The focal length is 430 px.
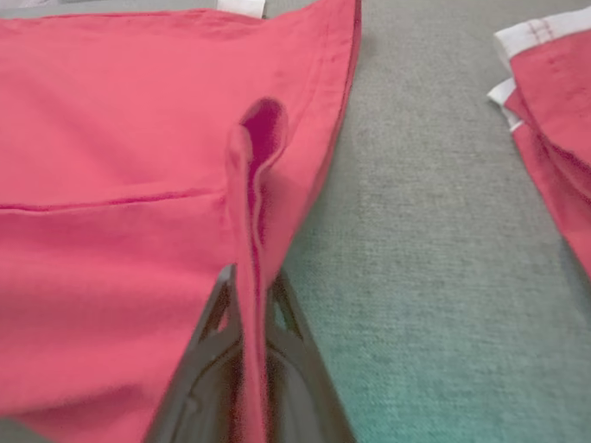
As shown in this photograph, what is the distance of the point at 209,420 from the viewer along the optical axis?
63 mm

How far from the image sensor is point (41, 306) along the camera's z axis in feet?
0.371

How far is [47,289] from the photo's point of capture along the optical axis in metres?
0.114

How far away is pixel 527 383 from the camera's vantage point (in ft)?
0.379

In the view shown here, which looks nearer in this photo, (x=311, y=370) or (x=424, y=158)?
(x=311, y=370)

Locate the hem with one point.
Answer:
[254, 181]

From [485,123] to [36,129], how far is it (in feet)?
0.614

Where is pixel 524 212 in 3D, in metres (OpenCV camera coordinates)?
(0.076, -0.003, 0.151)

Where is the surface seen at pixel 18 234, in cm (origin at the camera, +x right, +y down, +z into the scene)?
(-9.0, 0.4, 12.9)

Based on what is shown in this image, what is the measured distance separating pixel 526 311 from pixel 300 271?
0.216 ft

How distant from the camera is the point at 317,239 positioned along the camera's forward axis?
0.463ft

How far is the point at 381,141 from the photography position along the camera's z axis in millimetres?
172

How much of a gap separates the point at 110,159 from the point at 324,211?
3.33 inches

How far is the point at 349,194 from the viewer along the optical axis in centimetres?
15.4

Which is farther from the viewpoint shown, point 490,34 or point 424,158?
point 490,34

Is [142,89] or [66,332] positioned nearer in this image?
[66,332]

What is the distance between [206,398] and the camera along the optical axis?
2.57 inches
